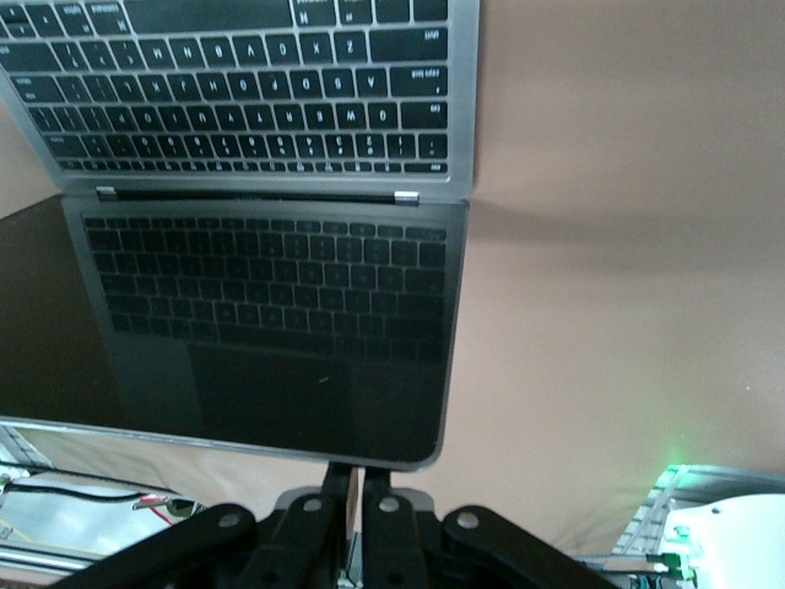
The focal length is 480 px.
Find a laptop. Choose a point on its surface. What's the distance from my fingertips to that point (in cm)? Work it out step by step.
Where the fingertips would meet: at (364, 469), depth ≈ 16.4 cm
Laptop: at (260, 160), depth ≈ 30.3 cm
Forward = object depth − fingertip depth = 30.3 − 16.4 = 13.9 cm
Right of the fingertips ≈ -7.6 cm
Down from the fingertips ≈ -14.7 cm
Straight-line distance = √(forward² + right² + down²) = √(13.9² + (-7.6)² + (-14.7)²) = 21.6 cm
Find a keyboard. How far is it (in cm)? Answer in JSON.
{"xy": [254, 86], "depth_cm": 27.1}
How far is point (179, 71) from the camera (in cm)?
27.2
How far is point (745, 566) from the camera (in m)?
0.44
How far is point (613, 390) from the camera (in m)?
0.41
